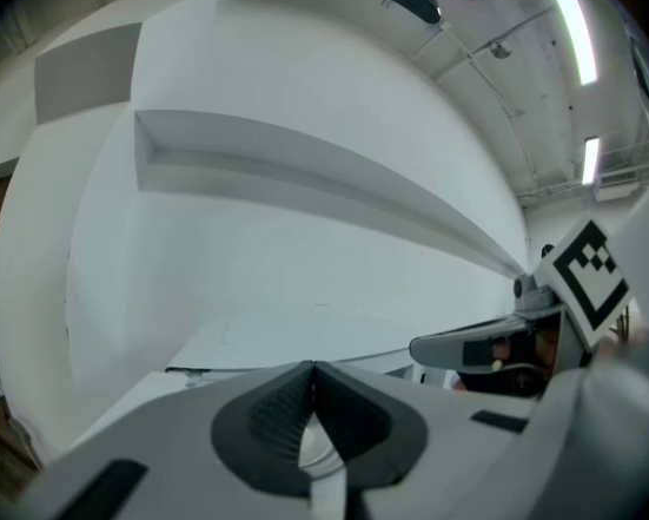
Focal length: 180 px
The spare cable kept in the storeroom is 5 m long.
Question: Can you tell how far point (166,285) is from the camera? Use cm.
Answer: Its depth is about 36.1 cm.

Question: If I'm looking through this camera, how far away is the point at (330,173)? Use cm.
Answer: The depth is 59.4 cm.

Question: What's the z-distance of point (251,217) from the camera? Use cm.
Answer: Estimated at 48.6 cm.

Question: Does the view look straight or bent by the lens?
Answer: Bent, with strong fisheye distortion

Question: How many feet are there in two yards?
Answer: Six feet

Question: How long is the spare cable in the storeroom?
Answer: The spare cable is 5 m long.

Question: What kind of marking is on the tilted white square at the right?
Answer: It has a black border with a blocky black-and-white pattern inside, like a printed fiducial marker.

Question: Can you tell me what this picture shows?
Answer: A wide-angle view from a gripper with dark fingers, facing a white wall with a long recess, with ceiling lights and a black-and-white marker off to the right.

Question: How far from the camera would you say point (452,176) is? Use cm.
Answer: Looks like 77.7 cm.

